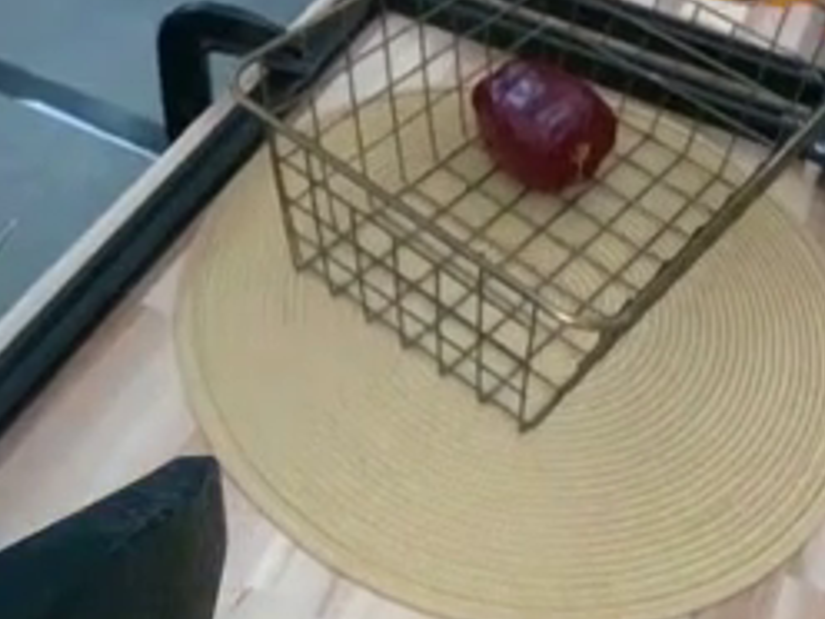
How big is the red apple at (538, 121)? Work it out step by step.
Physical span ~ 8.5 cm
Endpoints: (489, 72), (593, 175)
Span in pixels = sqrt((593 - 489)**2 + (175 - 72)**2) = 146 px
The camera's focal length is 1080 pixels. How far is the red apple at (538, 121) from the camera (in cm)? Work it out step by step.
Depth = focal length * physical span / span in pixels = 1080 * 8.5 / 146 = 62.9 cm
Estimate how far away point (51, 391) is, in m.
0.525
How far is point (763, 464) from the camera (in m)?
0.544
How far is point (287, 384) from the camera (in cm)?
54.3
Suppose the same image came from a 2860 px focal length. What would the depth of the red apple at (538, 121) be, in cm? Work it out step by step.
Depth = focal length * physical span / span in pixels = 2860 * 8.5 / 146 = 166.5 cm
